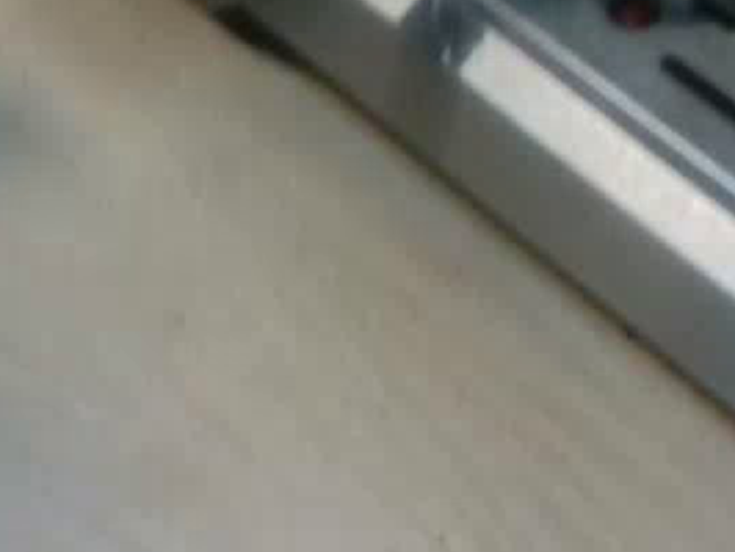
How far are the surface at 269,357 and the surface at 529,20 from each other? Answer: The segment joining the surface at 269,357 and the surface at 529,20 has a length of 89 mm.
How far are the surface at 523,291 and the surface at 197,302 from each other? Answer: The segment joining the surface at 523,291 and the surface at 197,302 has a length of 71 mm.
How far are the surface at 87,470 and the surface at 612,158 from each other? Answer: The segment joining the surface at 87,470 and the surface at 612,158 has a length of 125 mm.
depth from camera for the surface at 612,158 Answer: From where the picture was taken, the surface at 612,158 is about 325 mm away.
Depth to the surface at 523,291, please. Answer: The scene depth at the surface at 523,291 is 370 mm.
